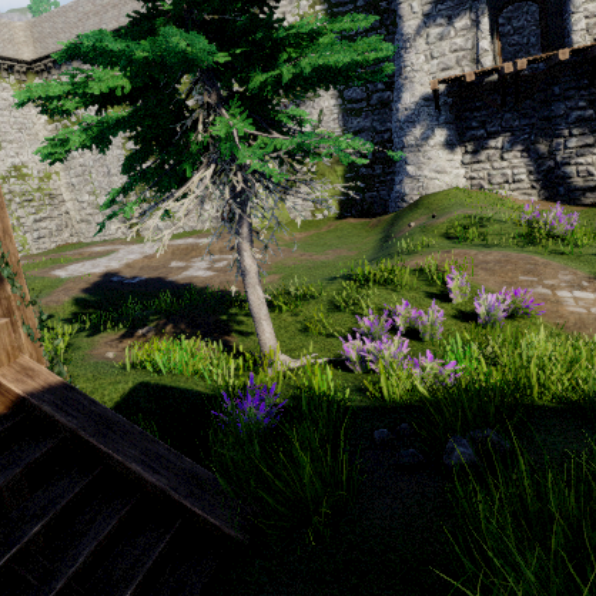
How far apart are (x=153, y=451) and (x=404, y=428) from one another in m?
2.28

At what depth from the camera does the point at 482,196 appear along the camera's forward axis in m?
19.8

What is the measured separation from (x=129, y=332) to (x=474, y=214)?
1137 centimetres

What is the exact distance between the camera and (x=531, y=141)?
66.4 feet

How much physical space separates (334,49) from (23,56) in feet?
106

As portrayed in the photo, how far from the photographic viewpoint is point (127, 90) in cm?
619

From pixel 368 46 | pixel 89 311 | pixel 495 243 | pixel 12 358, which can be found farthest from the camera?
pixel 89 311

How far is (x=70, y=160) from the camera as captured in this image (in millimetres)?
30691

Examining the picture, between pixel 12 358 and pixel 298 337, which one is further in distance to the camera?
pixel 298 337

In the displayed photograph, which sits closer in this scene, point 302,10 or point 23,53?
point 302,10

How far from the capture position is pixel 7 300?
540 cm

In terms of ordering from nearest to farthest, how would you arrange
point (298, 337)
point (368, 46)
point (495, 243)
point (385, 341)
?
1. point (368, 46)
2. point (385, 341)
3. point (298, 337)
4. point (495, 243)

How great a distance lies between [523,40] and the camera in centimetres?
2543

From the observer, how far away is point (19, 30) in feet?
90.5

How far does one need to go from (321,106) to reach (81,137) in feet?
70.5

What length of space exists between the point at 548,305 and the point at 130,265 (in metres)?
17.3

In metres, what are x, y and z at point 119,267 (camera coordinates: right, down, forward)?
(-8.46, -1.48, 20.69)

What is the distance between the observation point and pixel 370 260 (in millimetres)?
15853

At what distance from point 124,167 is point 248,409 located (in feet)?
17.8

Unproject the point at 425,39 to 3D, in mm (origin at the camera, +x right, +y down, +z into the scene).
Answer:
(5635, -11564, 19799)

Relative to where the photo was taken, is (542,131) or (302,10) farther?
(302,10)

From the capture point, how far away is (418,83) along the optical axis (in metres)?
20.3

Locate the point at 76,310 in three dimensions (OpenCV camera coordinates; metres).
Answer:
(-7.74, 0.39, 15.31)
